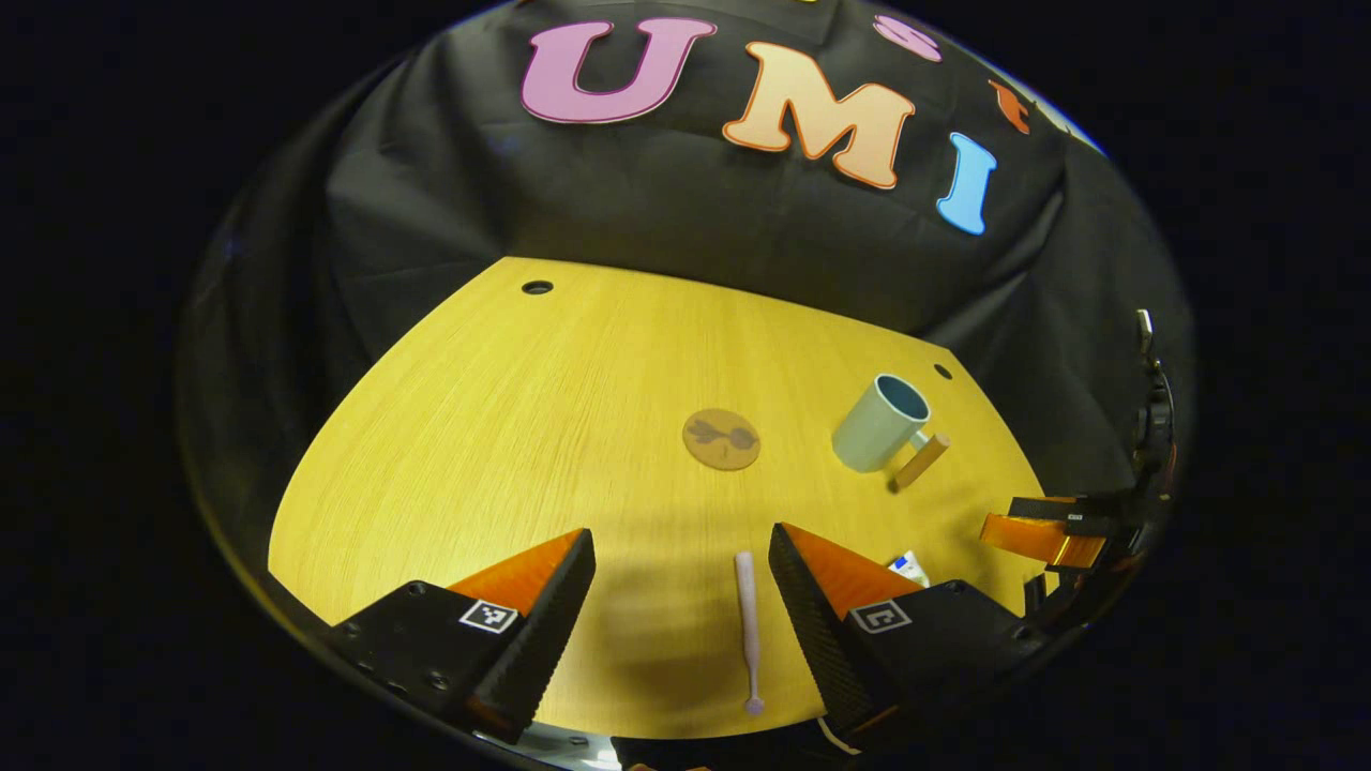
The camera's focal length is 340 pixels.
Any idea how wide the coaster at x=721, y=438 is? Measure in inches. 3.1
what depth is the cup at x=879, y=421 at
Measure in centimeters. 29.7
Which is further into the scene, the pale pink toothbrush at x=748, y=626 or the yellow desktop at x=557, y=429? yellow desktop
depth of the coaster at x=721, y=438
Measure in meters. 0.339
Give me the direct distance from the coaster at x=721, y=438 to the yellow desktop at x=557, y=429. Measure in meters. 0.162
